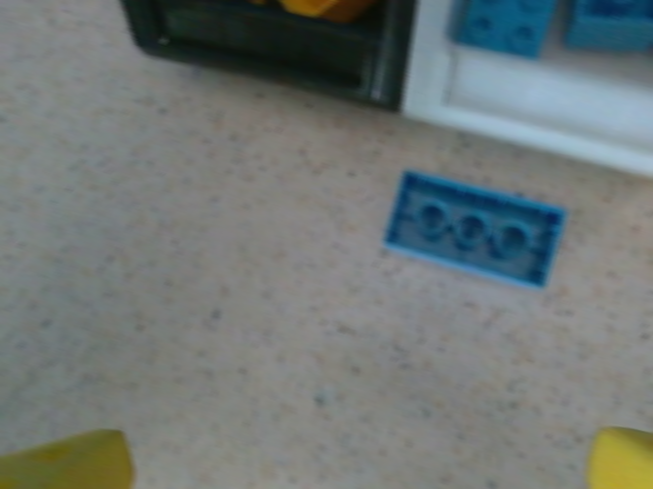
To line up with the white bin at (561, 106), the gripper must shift right.
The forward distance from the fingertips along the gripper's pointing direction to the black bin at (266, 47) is 0.133 metres.
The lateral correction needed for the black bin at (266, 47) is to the left.
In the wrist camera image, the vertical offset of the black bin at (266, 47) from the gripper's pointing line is 0.075 metres up.
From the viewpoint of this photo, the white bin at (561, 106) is 0.157 metres away.
